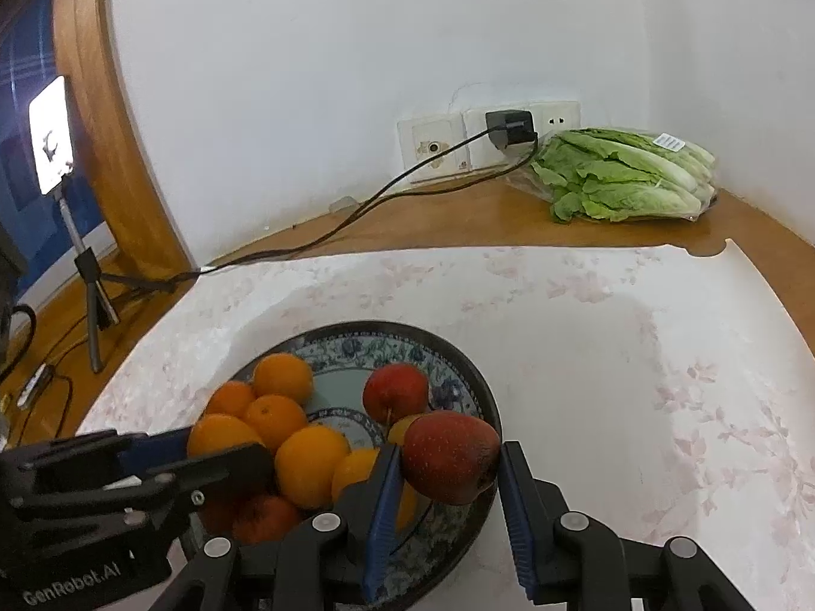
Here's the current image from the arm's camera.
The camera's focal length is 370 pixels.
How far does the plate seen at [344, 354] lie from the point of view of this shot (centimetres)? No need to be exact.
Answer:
22 centimetres
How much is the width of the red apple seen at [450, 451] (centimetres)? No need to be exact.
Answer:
3 centimetres
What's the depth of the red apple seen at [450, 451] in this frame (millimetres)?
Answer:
107 millimetres
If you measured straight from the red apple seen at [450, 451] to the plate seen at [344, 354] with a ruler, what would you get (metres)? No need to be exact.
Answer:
0.13 metres
